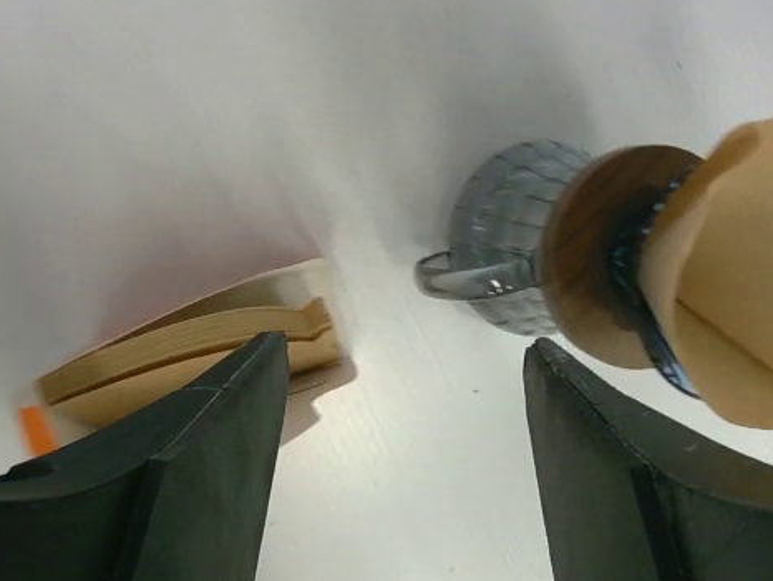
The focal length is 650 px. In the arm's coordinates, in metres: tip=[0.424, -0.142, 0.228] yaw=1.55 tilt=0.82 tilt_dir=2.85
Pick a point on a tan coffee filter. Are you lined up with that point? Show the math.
Tan coffee filter: pixel (767, 266)
Spot straight below the gripper: (299, 276)
Offset right in the image ≈ 0.151 m
Offset up in the image ≈ 0.014 m
Image right, in the arm's axes = (cos(yaw), sin(yaw)) = (cos(1.55), sin(1.55)) = (0.021, 1.000)
Image up, in the arm's axes = (-sin(yaw), cos(yaw)) = (-1.000, 0.021)
Move = offset right * image right + offset up * image up = 0.151 * (0.021, 1.000) + 0.014 * (-1.000, 0.021) = (-0.011, 0.151) m
Goal = tip + move = (0.424, -0.142) + (-0.011, 0.151) = (0.413, 0.009) m
Length of the move = sqrt((-0.011)^2 + 0.151^2) = 0.151 m
Lined up (within 0.02 m)? 0.151 >= 0.02, so no
